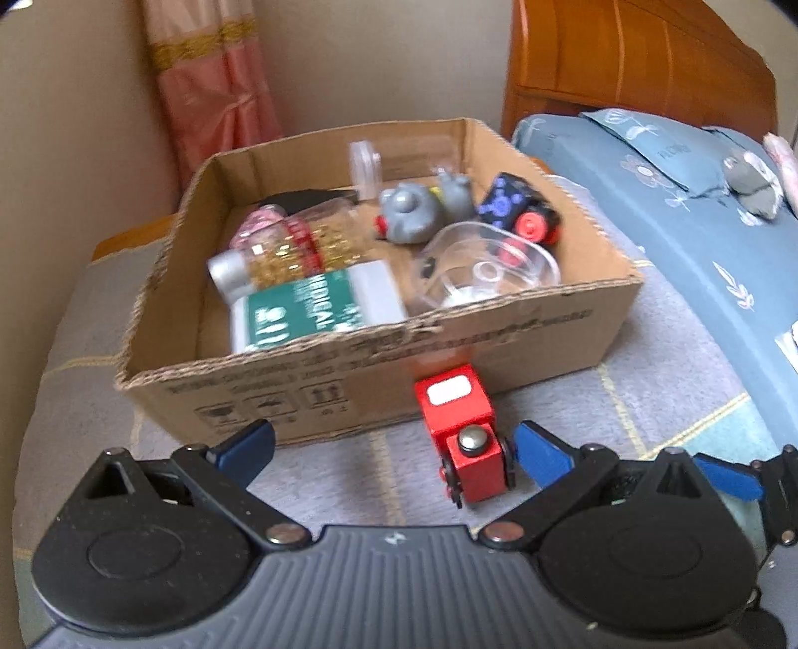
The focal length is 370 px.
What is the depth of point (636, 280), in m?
0.153
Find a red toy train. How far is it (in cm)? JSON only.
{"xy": [463, 440], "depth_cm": 13.8}
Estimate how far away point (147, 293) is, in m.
0.157
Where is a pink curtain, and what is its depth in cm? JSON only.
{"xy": [210, 80], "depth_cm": 53.8}
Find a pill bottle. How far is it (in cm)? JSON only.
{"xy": [280, 255], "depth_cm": 19.9}
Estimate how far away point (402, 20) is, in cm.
76.5
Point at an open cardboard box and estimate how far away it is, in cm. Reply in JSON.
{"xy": [498, 345], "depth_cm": 16.0}
